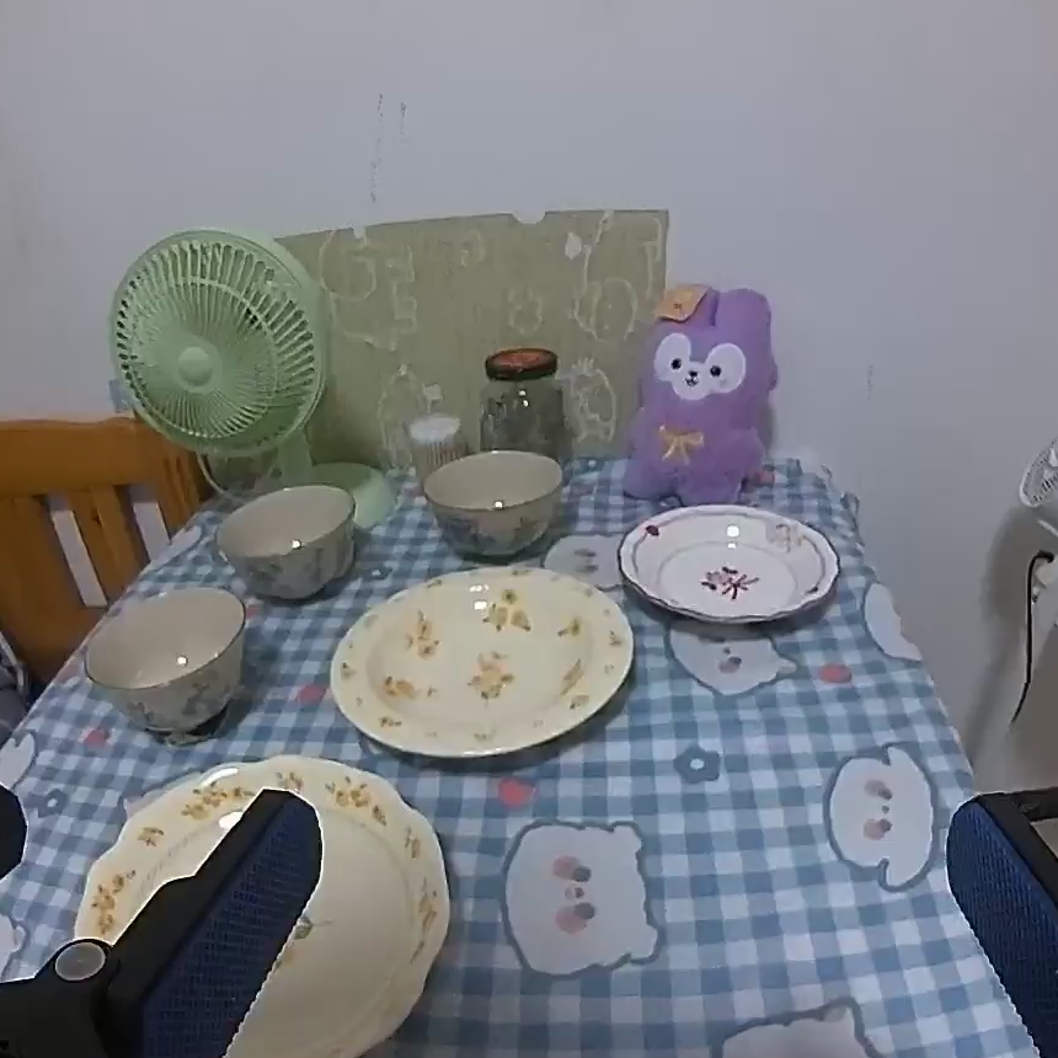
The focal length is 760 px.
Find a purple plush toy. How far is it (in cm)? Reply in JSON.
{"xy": [710, 368], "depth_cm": 69.1}
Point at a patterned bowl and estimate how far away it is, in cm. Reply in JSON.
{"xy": [163, 657], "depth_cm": 47.7}
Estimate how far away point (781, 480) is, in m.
0.786
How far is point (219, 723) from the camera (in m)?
0.476
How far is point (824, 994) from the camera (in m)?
0.317
